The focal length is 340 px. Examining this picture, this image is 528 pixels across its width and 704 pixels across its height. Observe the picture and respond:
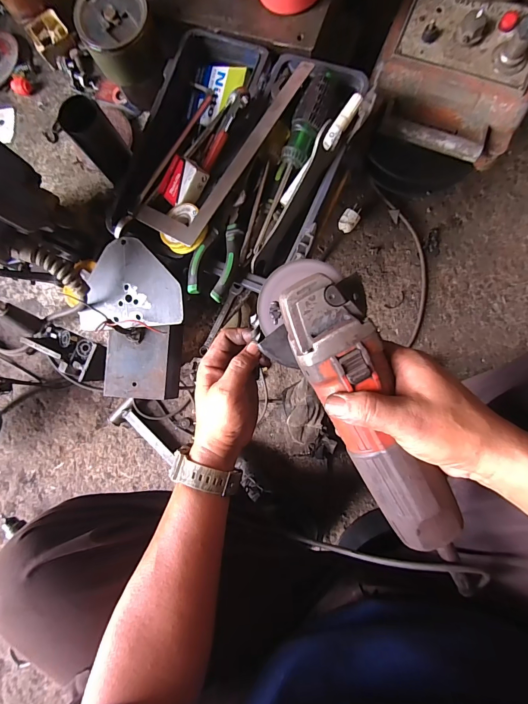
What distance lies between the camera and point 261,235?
39.2 cm

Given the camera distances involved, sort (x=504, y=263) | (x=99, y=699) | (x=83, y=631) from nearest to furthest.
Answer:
(x=99, y=699), (x=83, y=631), (x=504, y=263)

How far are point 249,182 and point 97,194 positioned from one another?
0.253 m

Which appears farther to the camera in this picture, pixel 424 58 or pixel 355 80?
pixel 424 58

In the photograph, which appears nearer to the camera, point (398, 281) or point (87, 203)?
point (87, 203)

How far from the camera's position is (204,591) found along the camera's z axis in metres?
0.312

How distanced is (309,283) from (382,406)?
0.111m

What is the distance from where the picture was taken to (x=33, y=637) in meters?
0.313

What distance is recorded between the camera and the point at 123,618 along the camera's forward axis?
0.296 metres

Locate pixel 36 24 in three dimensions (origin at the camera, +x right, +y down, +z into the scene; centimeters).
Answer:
(-33.1, -47.6, 50.1)

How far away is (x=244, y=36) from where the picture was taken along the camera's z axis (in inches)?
16.20

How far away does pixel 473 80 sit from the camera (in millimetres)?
440

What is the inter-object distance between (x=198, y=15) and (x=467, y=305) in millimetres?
664

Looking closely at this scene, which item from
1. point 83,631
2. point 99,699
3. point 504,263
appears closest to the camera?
point 99,699

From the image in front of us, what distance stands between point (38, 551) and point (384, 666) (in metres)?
0.312

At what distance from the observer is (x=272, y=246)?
404 mm

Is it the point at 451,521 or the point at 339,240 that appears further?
the point at 339,240

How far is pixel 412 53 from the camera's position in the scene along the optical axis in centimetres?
45.1

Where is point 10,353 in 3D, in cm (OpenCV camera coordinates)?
(-61.5, 0.3, 83.8)

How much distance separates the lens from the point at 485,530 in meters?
0.335

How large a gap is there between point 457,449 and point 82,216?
1.798 feet

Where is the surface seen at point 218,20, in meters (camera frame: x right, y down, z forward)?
(-0.055, -0.397, 0.413)

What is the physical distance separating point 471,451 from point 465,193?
0.708m
